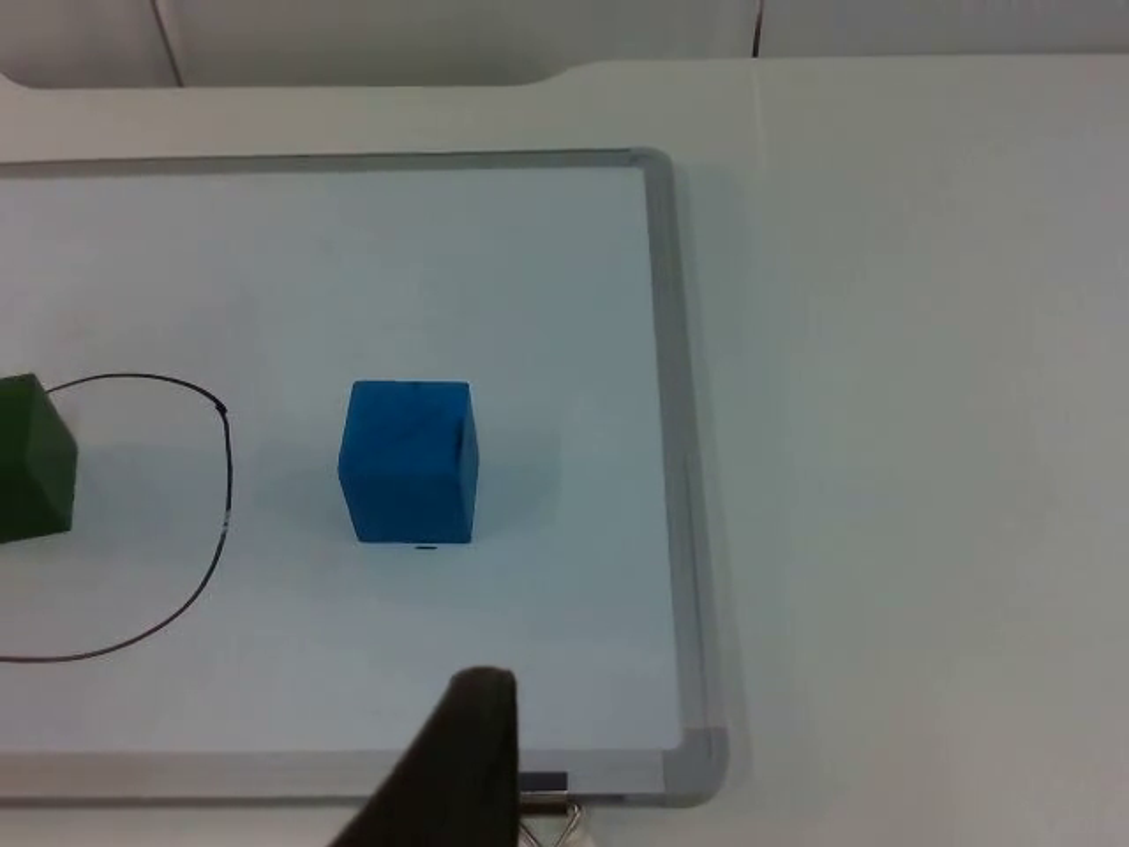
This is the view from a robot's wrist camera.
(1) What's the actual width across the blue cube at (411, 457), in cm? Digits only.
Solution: 5.8
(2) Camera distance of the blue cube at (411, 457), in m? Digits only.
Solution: 0.414
